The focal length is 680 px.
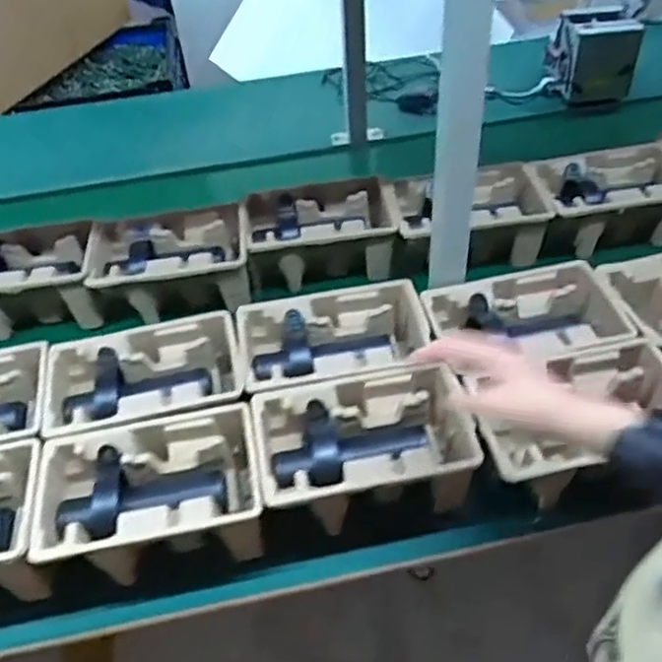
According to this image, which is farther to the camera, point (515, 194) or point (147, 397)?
point (515, 194)

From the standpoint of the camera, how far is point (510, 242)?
105.2 centimetres

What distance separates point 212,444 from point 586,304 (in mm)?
503

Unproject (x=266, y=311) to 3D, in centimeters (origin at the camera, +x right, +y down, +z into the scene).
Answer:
(-8.3, -2.5, 86.5)

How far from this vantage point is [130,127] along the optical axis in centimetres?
151.3

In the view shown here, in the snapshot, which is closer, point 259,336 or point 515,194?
point 259,336

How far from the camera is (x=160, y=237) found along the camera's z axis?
1.007 m

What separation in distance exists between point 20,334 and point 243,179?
58.8 centimetres

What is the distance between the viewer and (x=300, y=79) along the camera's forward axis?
147.7 cm

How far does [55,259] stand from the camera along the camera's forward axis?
99.7 cm

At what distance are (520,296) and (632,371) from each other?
174mm

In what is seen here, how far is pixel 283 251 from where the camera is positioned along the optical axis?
1023mm

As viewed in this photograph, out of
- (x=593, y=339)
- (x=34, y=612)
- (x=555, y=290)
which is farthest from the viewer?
(x=555, y=290)

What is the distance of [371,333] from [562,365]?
9.26 inches

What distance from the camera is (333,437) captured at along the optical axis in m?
0.773

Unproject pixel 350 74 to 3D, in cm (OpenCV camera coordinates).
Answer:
(3.9, -51.7, 136.2)

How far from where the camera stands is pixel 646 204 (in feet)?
3.351

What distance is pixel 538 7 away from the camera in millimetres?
2401

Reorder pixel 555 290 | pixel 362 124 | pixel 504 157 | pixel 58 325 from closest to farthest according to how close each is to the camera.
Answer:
pixel 555 290 < pixel 58 325 < pixel 362 124 < pixel 504 157

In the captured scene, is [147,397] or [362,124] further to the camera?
[362,124]

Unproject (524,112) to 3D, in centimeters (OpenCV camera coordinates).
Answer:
(41.2, -46.5, 144.0)

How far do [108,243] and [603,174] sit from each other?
2.560ft

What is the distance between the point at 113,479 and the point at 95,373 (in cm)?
15.6
